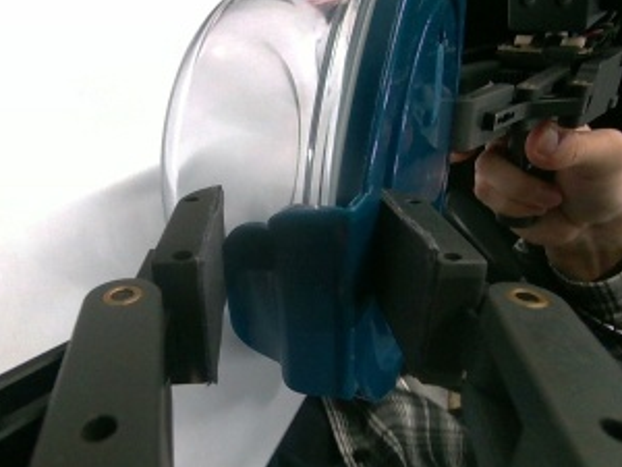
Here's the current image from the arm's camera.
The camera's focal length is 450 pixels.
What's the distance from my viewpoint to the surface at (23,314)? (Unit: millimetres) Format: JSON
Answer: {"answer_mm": 119}
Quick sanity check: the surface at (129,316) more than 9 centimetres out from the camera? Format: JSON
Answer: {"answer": false}
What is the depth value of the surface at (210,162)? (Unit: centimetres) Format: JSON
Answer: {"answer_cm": 15}
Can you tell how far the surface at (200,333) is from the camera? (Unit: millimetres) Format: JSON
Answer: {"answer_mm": 83}
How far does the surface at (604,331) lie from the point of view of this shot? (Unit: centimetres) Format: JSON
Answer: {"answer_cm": 36}
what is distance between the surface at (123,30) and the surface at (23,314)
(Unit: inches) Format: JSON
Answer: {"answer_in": 6}
